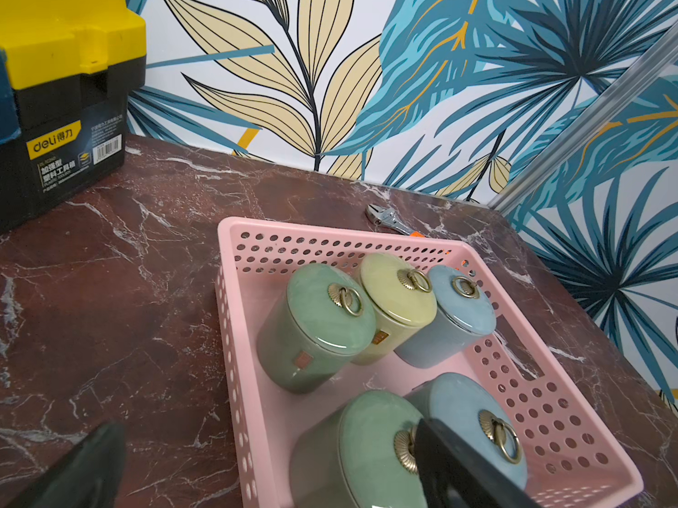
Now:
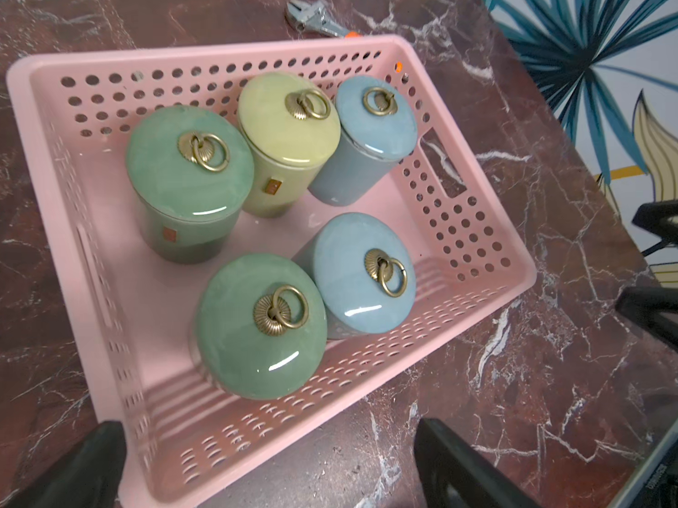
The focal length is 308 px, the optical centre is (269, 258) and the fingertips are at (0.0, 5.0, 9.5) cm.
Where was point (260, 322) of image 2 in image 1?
[400, 456]
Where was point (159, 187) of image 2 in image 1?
[311, 318]
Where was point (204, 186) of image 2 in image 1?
[343, 324]
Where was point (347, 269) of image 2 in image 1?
[464, 424]
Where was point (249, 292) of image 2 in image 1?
[388, 424]
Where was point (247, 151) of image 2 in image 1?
[371, 305]
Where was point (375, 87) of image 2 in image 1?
[460, 276]
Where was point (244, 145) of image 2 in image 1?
[368, 300]
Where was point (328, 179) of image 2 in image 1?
[417, 342]
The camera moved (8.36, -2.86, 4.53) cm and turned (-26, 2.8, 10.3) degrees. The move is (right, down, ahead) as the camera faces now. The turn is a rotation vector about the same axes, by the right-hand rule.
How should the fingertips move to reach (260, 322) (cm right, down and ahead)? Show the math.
Same point in image 1: (400, 456)
Lens distortion: small
Corrected for the turn = (400, 456) rotated by (26, -2.8, -10.3) degrees = (382, 273)
Parallax in x = 382 - 260 = 122 px
Pixels from centre = 382 - 269 = 113 px
Depth = (focal length * move right - pixels from centre * move ahead) / parallax = (308 * 8.36 - 113 * 4.53) / 122 = (2574.88 - 511.89) / 122 = 2062.99 / 122 = 16.9 cm
Right of the camera: about -0.5 cm
Down from the camera: about 3.3 cm
Offset = (right, down, depth) - fingertips = (-0.5, 3.3, 16.9) - (0.0, 5.0, 9.5) = (-0.5, -1.7, 7.4) cm
If I closed now, would that point be between the fingertips? no
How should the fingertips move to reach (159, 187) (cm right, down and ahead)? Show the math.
Same point in image 1: (311, 318)
Lens distortion: small
Corrected for the turn = (311, 318) rotated by (26, -2.8, -10.3) degrees = (294, 169)
Parallax in x = 294 - 159 = 135 px
Pixels from centre = 294 - 269 = 25 px
Depth = (focal length * move right - pixels from centre * move ahead) / parallax = (308 * 8.36 - 25 * 4.53) / 135 = (2574.88 - 113.25) / 135 = 2461.63 / 135 = 18.2 cm
Right of the camera: about -6.5 cm
Down from the camera: about -3.9 cm
Offset = (right, down, depth) - fingertips = (-6.5, -3.9, 18.2) - (0.0, 5.0, 9.5) = (-6.5, -8.9, 8.7) cm
If I closed now, would that point be between the fingertips? no
